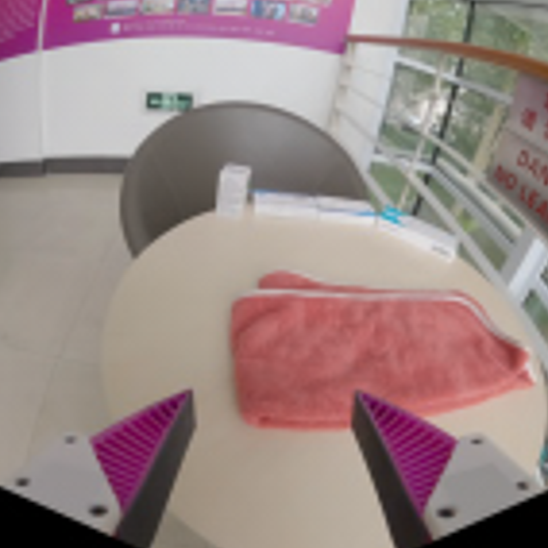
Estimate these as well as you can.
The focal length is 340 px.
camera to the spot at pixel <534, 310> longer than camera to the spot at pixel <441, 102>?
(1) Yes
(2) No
(2)

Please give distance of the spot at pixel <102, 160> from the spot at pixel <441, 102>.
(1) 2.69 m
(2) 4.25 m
(1)

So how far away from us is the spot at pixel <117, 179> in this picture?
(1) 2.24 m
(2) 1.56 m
(1)

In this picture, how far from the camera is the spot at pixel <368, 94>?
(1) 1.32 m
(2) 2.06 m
(2)

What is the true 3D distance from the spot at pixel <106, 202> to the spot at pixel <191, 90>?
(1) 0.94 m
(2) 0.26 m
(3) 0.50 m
(1)

